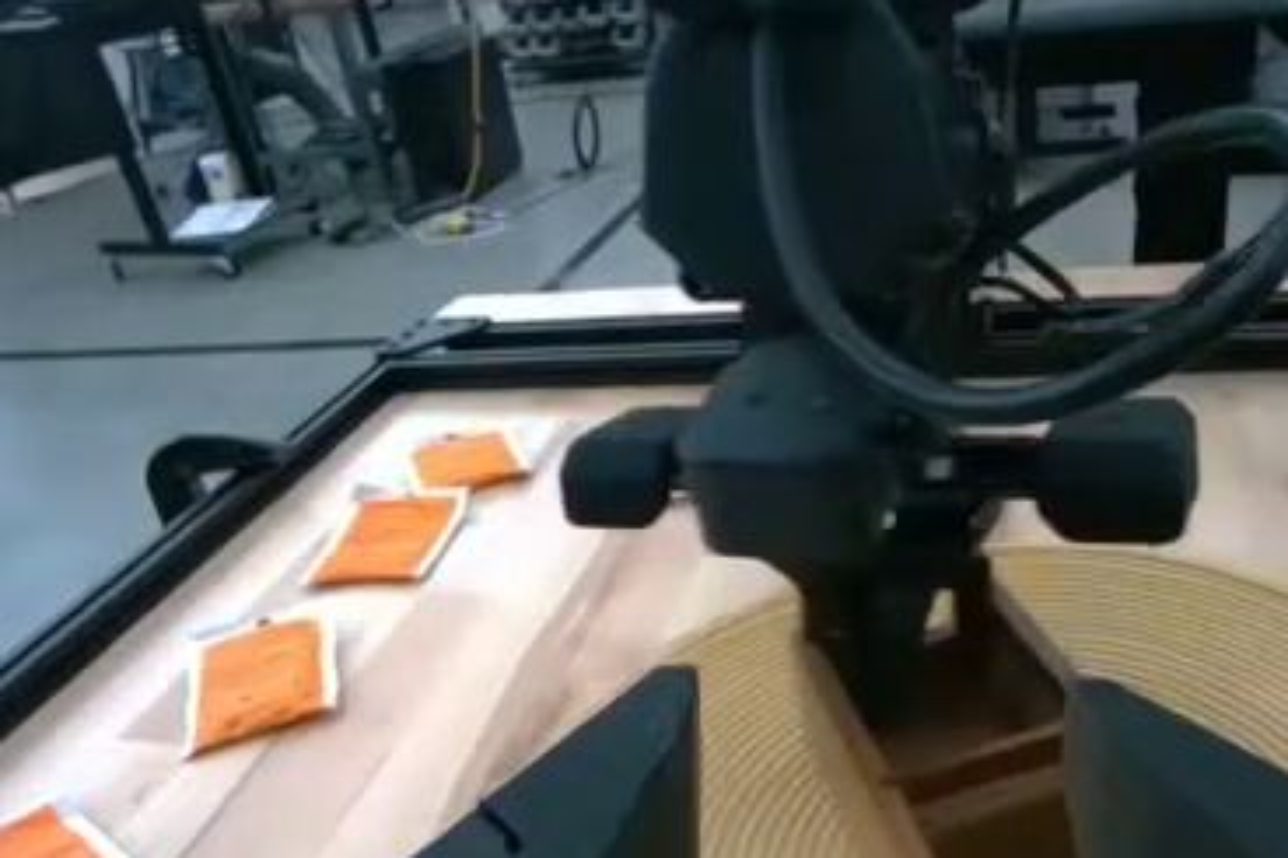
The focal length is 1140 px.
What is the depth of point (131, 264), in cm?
421.1
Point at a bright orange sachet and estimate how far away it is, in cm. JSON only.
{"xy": [267, 684], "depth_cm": 48.2}
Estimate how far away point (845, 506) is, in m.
0.267
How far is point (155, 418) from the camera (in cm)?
292.6
